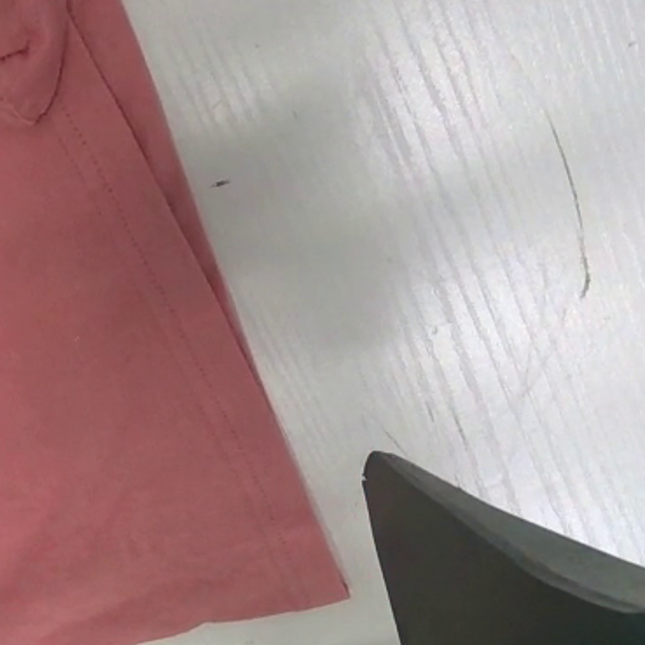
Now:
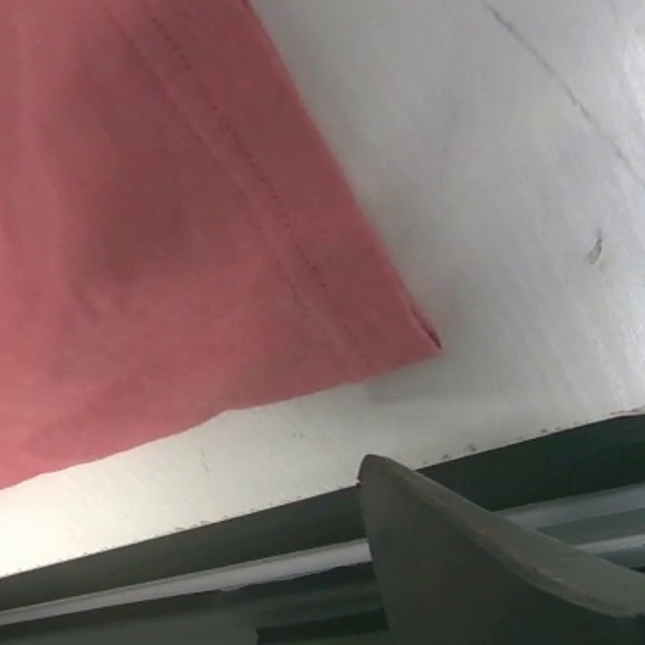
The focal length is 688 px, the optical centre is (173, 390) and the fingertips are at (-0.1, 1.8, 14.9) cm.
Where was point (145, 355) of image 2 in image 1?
[159, 581]
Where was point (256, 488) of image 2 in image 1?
out of view
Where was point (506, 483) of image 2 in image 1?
out of view
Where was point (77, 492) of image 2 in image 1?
out of view
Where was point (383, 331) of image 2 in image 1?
[316, 577]
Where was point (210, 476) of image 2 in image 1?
out of view
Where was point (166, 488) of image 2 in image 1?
out of view
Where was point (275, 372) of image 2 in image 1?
[243, 598]
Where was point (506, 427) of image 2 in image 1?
out of view
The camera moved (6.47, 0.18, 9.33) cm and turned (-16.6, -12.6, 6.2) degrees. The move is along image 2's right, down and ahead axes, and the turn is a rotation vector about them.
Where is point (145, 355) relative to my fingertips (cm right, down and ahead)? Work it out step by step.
Match in image 1: (159, 581)
Lens distortion: small
With the camera's turn undone = (159, 581) rotated by (16.6, 12.6, -6.2) degrees = (320, 371)
Disparity in x = 320 - 145 = 175 px
Pixels from centre = 320 - 173 = 147 px
Depth = (focal length * move right - pixels from centre * move ahead) / disparity = (688 * 6.47 - 147 * 9.33) / 175 = (4451.36 - 1371.51) / 175 = 3079.85 / 175 = 17.6 cm
Right of the camera = (x - centre x) * depth / focal length = (145 - 173) * 17.6 / 688 = -0.7 cm
Down from the camera = (y - centre y) * depth / focal length = (355 - 390) * 17.6 / 688 = -0.9 cm
From the fingertips = (right, down, depth) - fingertips = (-0.7, -0.9, 17.6) - (-0.1, 1.8, 14.9) = (-0.6, -2.7, 2.7) cm
Between the fingers? no
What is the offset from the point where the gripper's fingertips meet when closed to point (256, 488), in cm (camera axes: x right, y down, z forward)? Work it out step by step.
Match in image 1: out of view, so can't triangulate
Depth by eye: about 19.9 cm
Right of the camera = (x - centre x) * depth / focal length = (256 - 173) * 19.9 / 688 = 2.4 cm
Down from the camera = (y - centre y) * depth / focal length = (488 - 390) * 19.9 / 688 = 2.8 cm
From the fingertips = (right, down, depth) - fingertips = (2.4, 2.8, 19.9) - (-0.1, 1.8, 14.9) = (2.5, 1.0, 5.0) cm
Between the fingers? no
